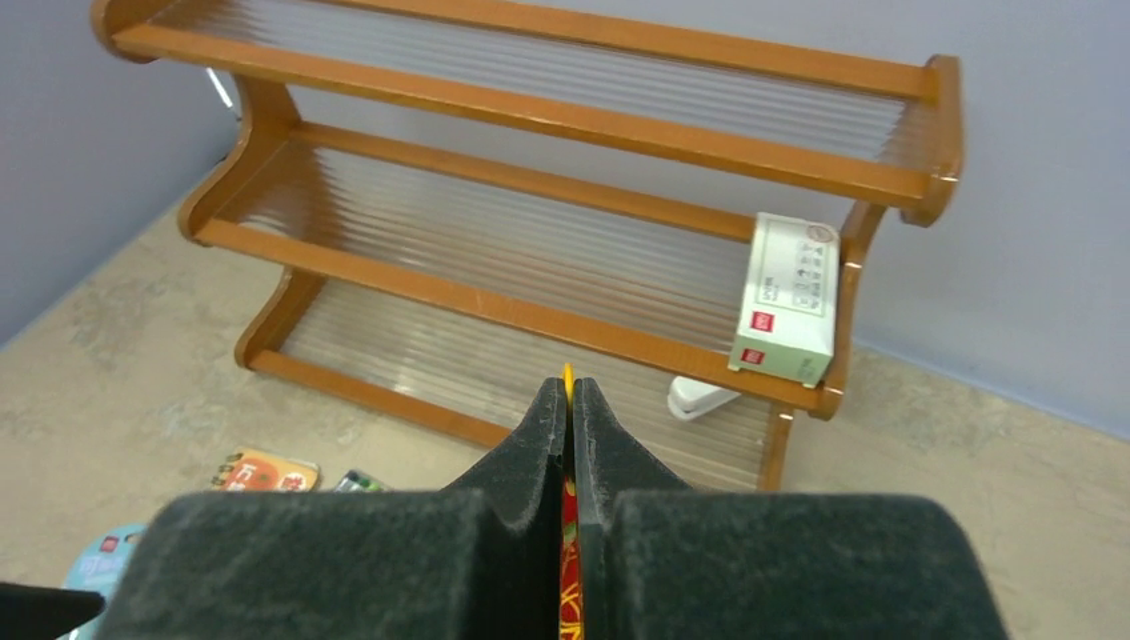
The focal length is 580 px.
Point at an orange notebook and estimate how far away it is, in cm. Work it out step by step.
Pixel: (256, 470)
Endpoints: (219, 468), (317, 468)
Size in pixels = 317 - 219 = 98 px
True size: about 8.5 cm
Depth = focal length * true size / size in pixels = 580 * 8.5 / 98 = 50.3 cm
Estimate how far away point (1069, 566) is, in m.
0.443
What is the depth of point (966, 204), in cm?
40.8
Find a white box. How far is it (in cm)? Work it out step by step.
Pixel: (786, 323)
Endpoints: (745, 291), (834, 308)
Size in pixels = sqrt((834 - 745)^2 + (308 - 291)^2) = 91 px
True size: about 5.3 cm
Depth = focal length * true size / size in pixels = 580 * 5.3 / 91 = 33.8 cm
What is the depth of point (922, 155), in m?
0.271
